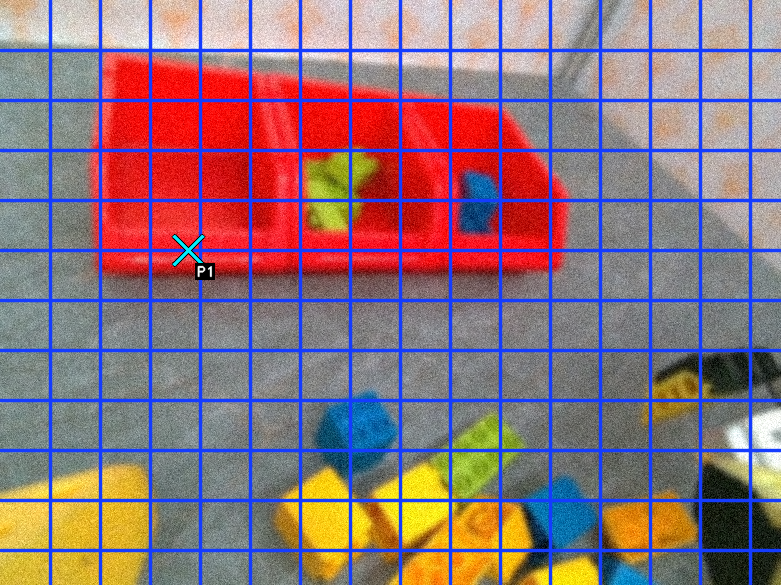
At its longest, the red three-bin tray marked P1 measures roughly 360 mm.
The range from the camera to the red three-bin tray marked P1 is 363 mm.
